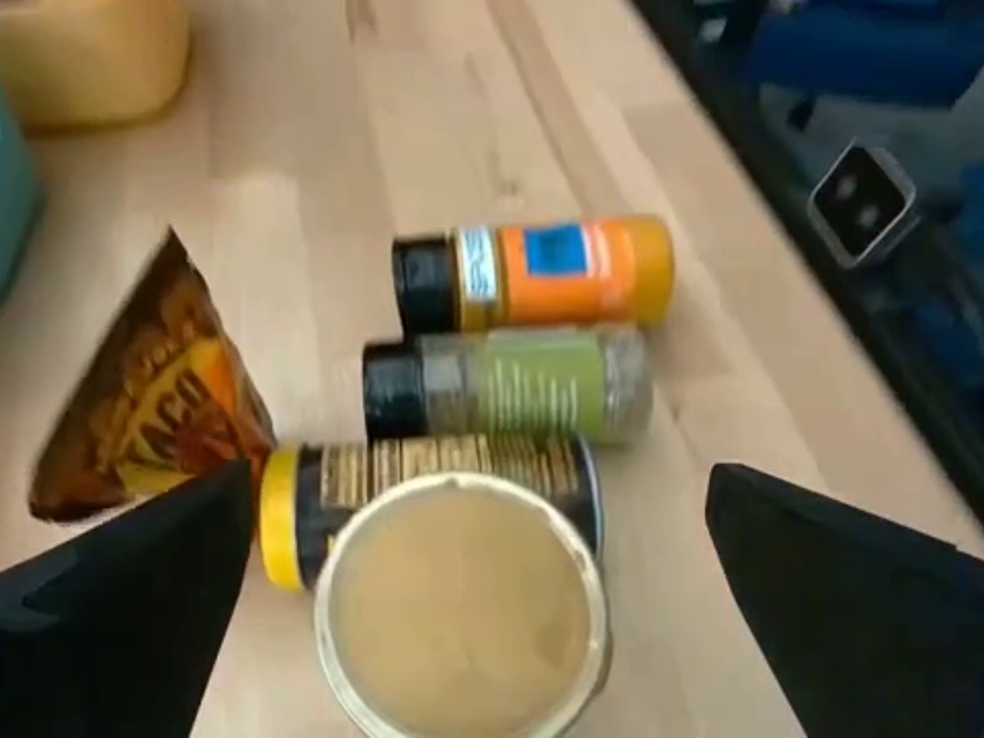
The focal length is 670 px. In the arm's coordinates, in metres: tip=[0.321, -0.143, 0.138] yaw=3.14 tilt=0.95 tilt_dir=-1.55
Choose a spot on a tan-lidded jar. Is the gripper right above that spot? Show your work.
Tan-lidded jar: at (464, 638)
Going straight down, the gripper lands at: (459, 562)
Error right in the image ≈ 0.001 m
Error up in the image ≈ -0.015 m
Image right, in the arm's axes = (cos(yaw), sin(yaw)) = (cos(3.14), sin(3.14)) = (-1.000, 0.002)
Image up, in the arm's axes = (-sin(yaw), cos(yaw)) = (-0.002, -1.000)
Move = error right × image right + error up × image up = 0.001 × (-1.000, 0.002) + (-0.015) × (-0.002, -1.000) = (-0.001, 0.015) m
New position = tip + move = (0.321, -0.143) + (-0.001, 0.015) = (0.320, -0.128) m
Length of the move = √((-0.001)² + 0.015²) = 0.015 m
Lined up (within 0.02 m)? 0.015 < 0.02, so yes
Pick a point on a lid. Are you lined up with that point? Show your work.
Lid: at (423, 253)
Going straight down, the gripper lands at: (459, 562)
Error right in the image ≈ -0.005 m
Error up in the image ≈ 0.150 m
Image right, in the arm's axes = (cos(yaw), sin(yaw)) = (cos(3.14), sin(3.14)) = (-1.000, 0.002)
Image up, in the arm's axes = (-sin(yaw), cos(yaw)) = (-0.002, -1.000)
Move = error right × image right + error up × image up = -0.005 × (-1.000, 0.002) + 0.150 × (-0.002, -1.000) = (0.005, -0.150) m
New position = tip + move = (0.321, -0.143) + (0.005, -0.150) = (0.326, -0.293) m
Length of the move = √(0.005² + (-0.150)²) = 0.150 m
Lined up (within 0.02 m)? 0.150 ≥ 0.02, so no
